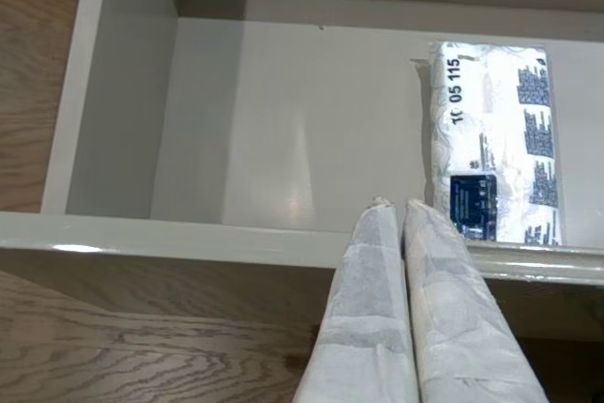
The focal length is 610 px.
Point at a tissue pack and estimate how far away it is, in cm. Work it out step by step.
Position in the image: (494, 141)
Edge pixels: (431, 146), (555, 141)
Size in the image = sqrt((555 - 431)^2 + (146 - 141)^2) = 124 px
Real size ≈ 10.1 cm
Depth = focal length * real size / size in the image = 610 * 10.1 / 124 = 49.7 cm
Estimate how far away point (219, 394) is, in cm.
86.1
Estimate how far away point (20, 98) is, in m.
0.98
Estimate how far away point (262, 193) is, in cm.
52.2
